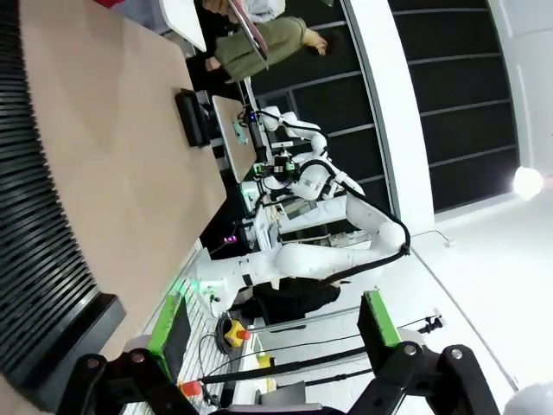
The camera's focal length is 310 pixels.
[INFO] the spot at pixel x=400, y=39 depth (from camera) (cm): 407.6
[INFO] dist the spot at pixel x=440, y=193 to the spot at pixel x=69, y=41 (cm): 555.0
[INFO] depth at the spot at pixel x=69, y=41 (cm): 37.3
